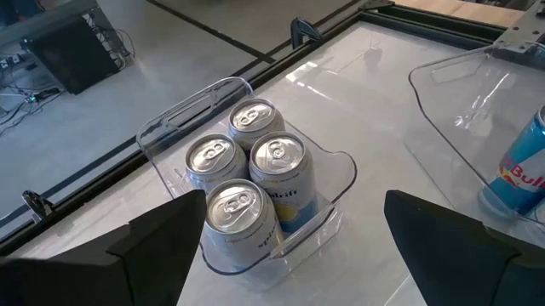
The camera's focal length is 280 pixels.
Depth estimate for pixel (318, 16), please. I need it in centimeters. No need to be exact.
265 centimeters.

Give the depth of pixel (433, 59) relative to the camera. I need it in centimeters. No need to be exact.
52 centimeters.

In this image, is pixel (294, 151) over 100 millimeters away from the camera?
Yes.

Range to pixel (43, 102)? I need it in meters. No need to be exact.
2.48 meters.

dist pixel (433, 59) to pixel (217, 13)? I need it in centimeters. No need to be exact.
308 centimeters.

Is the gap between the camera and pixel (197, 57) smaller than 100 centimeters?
No.

